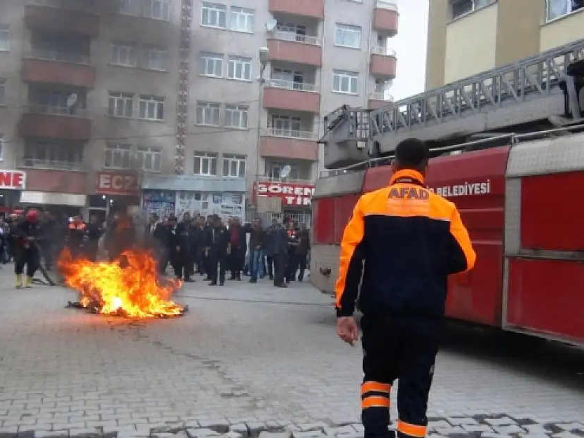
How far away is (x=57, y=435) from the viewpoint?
431 cm

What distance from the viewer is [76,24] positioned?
894 cm

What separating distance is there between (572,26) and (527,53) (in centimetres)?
126

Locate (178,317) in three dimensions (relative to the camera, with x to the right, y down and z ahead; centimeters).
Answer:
(-168, 146, 1000)

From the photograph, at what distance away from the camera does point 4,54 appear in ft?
30.9

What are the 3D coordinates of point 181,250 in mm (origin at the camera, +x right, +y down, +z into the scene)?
(-2647, 761, 16240)

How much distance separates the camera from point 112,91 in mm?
10275

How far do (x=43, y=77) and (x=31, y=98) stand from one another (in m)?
0.51

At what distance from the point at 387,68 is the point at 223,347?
31.3 metres

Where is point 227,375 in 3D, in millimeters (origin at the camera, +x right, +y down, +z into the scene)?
(-586, 1433, 6121)

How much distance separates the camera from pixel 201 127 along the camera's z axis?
14005mm

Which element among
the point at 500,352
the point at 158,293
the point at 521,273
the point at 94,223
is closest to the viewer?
the point at 521,273

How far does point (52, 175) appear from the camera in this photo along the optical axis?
38.1 ft

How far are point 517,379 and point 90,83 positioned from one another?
7.39 metres

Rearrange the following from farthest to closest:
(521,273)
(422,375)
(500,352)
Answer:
(500,352) > (521,273) > (422,375)

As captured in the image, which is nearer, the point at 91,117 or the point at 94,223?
the point at 91,117

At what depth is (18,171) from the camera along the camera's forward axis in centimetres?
1043

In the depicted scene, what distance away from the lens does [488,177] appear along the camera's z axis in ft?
22.2

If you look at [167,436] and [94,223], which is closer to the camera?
[167,436]

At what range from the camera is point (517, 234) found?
6.31 metres

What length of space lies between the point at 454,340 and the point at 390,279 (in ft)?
18.6

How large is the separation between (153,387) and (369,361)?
277 centimetres

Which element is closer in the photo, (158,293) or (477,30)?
(158,293)
